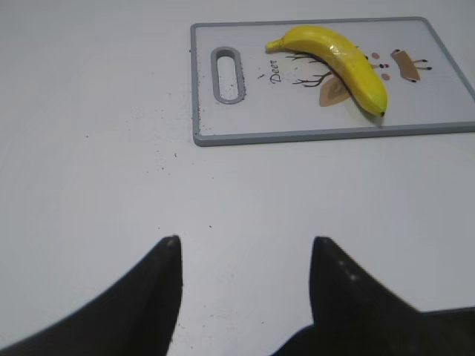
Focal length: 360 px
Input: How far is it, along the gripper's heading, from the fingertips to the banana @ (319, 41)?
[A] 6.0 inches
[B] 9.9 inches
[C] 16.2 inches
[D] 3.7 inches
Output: [C] 16.2 inches
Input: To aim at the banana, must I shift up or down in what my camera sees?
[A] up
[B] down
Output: [A] up
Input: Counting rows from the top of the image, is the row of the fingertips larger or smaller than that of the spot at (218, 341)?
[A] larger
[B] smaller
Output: [B] smaller
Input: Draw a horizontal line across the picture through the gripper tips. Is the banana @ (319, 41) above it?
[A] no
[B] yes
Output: [B] yes
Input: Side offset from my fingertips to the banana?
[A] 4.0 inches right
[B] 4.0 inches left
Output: [A] 4.0 inches right
